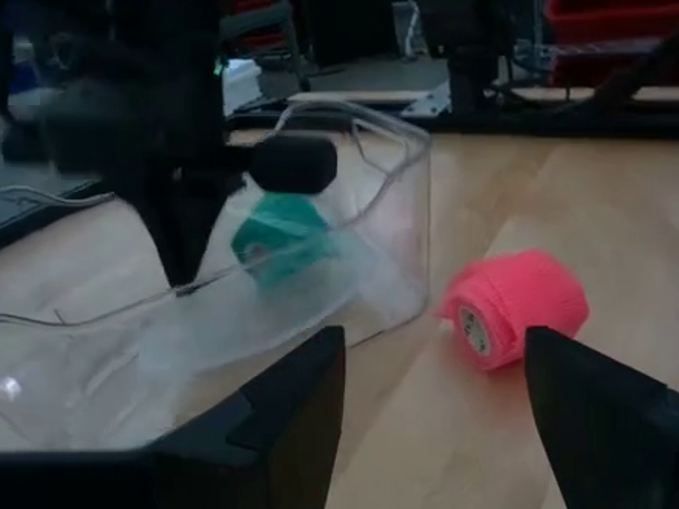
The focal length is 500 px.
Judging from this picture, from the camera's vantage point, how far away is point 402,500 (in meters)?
0.213

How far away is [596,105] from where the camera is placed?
1.581ft

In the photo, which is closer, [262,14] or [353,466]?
[353,466]

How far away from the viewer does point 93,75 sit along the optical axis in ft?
0.827

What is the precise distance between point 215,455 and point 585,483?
0.191ft

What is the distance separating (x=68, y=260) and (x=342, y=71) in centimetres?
440.5

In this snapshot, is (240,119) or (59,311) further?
(240,119)

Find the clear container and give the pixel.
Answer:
[354,183]

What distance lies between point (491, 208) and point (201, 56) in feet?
0.839

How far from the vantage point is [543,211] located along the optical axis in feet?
1.295

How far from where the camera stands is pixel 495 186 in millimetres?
450

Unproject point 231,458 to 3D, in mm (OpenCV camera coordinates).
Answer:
(-12, 23, 57)

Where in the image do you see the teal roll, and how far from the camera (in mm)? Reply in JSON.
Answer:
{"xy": [279, 228], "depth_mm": 335}

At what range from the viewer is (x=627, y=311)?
278 millimetres

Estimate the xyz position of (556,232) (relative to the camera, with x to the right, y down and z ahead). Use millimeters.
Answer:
(164, -17, 364)

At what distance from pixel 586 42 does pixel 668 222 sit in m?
1.485

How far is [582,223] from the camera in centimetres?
36.7

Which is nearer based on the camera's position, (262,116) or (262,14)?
(262,116)

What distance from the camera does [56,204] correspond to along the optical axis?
590mm
